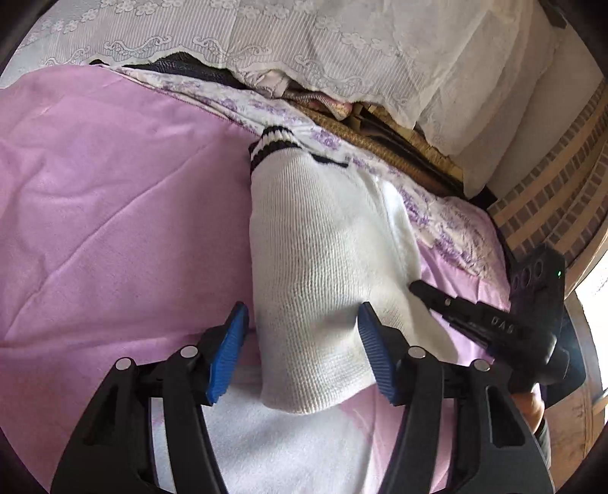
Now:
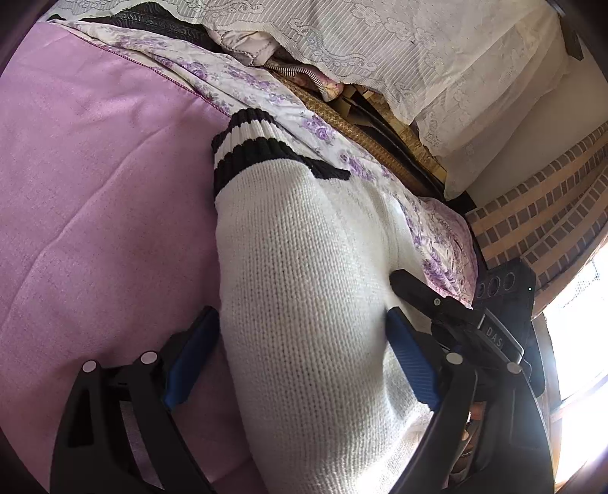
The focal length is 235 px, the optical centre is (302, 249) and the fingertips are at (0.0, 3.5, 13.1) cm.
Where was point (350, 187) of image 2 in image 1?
[346, 172]
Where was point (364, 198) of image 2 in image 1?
[358, 180]
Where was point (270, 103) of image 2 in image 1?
[285, 124]
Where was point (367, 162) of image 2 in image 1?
[372, 162]
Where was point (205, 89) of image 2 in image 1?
[237, 117]
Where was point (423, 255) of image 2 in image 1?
[431, 235]
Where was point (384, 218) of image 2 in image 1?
[377, 196]
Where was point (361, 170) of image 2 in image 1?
[365, 167]
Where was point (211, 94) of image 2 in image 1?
[241, 121]
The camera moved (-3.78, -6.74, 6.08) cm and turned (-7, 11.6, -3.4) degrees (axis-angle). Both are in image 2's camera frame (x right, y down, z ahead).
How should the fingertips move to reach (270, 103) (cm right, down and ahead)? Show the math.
Match in image 1: (285, 124)
Lens distortion: too large to triangulate
Depth ≈ 21.7 cm
Right of the camera ≈ -3.4 cm
Down from the camera ≈ -15.8 cm
From the fingertips = (right, down, depth) - fingertips = (-3.4, -15.8, 21.7) - (0.0, 3.5, 13.1) = (-3.4, -19.3, 8.6) cm
Would the fingertips close on that exact spot? no
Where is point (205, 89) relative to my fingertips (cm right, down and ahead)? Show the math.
Match in image 1: (237, 117)
Lens distortion: too large to triangulate
Depth ≈ 16.9 cm
Right of the camera ≈ -9.1 cm
Down from the camera ≈ -15.1 cm
From the fingertips = (right, down, depth) - fingertips = (-9.1, -15.1, 16.9) - (0.0, 3.5, 13.1) = (-9.1, -18.6, 3.8) cm
Would the fingertips close on that exact spot? no
